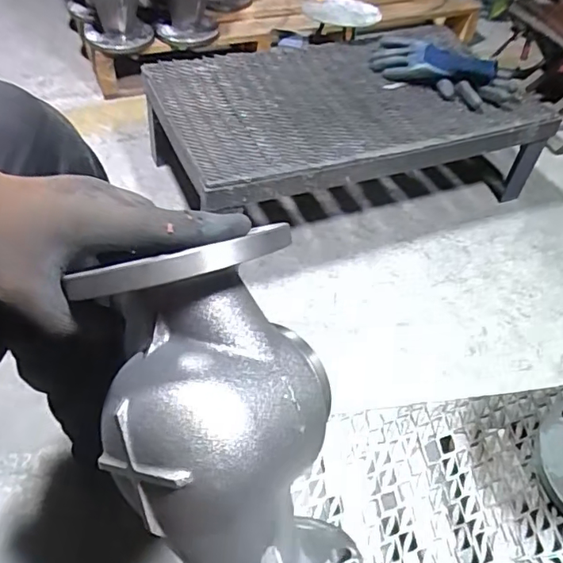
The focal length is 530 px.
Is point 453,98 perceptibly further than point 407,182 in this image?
No

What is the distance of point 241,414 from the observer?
32.6 cm

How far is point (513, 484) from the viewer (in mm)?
539

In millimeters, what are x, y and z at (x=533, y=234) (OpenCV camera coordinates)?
(511, -96, 1078)

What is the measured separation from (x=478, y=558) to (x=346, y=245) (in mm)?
628

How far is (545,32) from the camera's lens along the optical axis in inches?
51.69

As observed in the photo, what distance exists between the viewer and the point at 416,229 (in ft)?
3.483

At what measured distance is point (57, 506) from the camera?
2.253ft

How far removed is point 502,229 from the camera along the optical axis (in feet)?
3.538

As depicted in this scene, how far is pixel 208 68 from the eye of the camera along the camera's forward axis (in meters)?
1.032

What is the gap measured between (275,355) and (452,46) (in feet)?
3.210

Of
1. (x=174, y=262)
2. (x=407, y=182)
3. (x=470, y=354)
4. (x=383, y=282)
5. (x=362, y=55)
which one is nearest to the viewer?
(x=174, y=262)

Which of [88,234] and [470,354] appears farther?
[470,354]

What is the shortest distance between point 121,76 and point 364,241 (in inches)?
28.18

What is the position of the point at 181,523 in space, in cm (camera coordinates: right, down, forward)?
(-6.2, 14.9, 32.6)

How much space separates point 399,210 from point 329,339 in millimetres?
358

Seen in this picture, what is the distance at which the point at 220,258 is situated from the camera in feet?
0.991

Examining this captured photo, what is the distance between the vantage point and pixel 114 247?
310 millimetres

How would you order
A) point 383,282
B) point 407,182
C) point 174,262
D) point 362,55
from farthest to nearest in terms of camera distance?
1. point 407,182
2. point 362,55
3. point 383,282
4. point 174,262

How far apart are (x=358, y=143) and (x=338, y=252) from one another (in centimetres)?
20.9

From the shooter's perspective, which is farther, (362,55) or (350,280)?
(362,55)

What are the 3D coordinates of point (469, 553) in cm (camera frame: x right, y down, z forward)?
(17.4, 25.3, 49.0)

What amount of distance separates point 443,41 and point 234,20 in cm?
54.3
